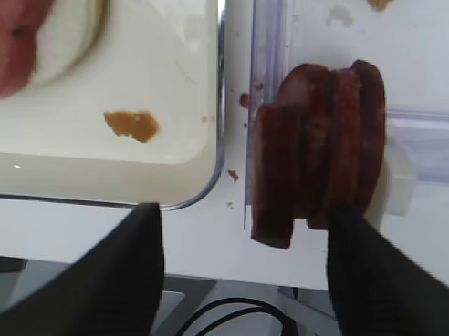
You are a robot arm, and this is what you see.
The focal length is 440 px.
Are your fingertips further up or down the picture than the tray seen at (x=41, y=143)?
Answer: Down.
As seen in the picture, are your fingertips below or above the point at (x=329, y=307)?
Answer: Above.
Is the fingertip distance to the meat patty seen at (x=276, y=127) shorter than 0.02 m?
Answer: No.
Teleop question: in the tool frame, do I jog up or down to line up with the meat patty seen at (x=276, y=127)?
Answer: Up.
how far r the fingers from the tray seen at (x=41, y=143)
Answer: 5.8 in.
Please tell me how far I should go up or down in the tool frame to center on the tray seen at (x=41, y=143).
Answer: 0.8 in down.
